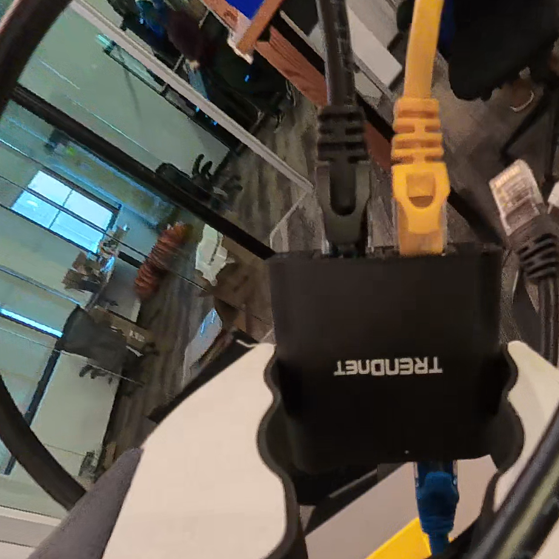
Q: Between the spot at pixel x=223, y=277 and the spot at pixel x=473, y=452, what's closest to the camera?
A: the spot at pixel x=473, y=452
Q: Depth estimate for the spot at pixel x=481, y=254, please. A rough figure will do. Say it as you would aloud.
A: eleven centimetres
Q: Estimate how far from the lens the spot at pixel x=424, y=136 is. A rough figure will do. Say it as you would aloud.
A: eleven centimetres
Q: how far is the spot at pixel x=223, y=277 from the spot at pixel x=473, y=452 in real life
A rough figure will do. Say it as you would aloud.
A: four hundred twenty-two centimetres
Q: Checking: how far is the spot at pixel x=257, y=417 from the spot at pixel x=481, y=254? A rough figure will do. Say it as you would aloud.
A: six centimetres
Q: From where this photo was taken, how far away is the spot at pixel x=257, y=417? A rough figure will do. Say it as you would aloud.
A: ten centimetres
